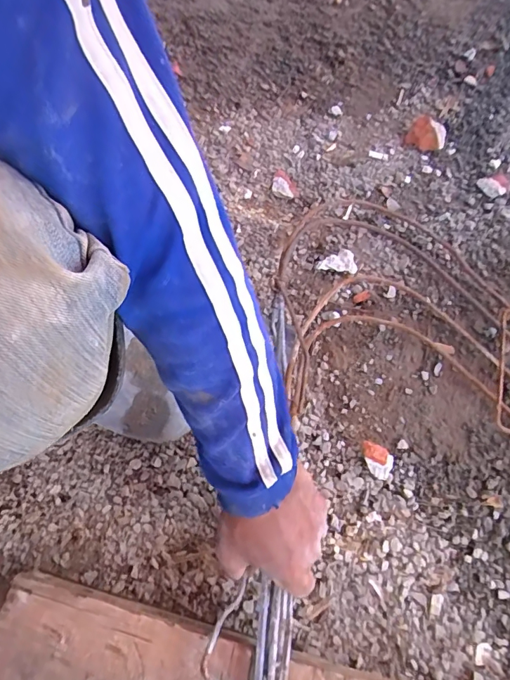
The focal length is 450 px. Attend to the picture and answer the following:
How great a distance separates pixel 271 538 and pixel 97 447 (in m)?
0.23

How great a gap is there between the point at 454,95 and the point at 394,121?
0.458ft

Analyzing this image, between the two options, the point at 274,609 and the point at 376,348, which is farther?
the point at 376,348

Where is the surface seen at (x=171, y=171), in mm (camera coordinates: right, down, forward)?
(-38, -76, 203)

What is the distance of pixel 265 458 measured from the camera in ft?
1.14

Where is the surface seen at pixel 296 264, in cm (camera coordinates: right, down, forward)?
(5.6, -10.2, 60.5)

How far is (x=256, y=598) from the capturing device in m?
0.45

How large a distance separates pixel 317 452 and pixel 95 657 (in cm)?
27.8

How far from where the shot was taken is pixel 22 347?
0.14 meters

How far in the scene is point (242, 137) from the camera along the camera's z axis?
68.6 cm

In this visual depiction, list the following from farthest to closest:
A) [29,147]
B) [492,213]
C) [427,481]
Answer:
[492,213]
[427,481]
[29,147]

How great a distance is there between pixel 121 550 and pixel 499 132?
818 mm

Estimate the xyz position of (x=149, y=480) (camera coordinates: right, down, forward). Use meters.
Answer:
(-0.115, 0.153, 0.493)

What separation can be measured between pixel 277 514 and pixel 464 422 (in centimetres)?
27.9

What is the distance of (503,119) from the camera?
2.425 ft

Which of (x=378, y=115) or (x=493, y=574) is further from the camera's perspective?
(x=378, y=115)

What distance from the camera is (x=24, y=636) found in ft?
1.26

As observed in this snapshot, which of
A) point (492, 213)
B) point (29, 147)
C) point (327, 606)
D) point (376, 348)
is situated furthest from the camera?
point (492, 213)

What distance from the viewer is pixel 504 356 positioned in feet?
1.85

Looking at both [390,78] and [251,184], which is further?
[390,78]

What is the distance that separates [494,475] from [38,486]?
0.50 m

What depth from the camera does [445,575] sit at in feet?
1.53

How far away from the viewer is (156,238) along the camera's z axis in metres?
0.21
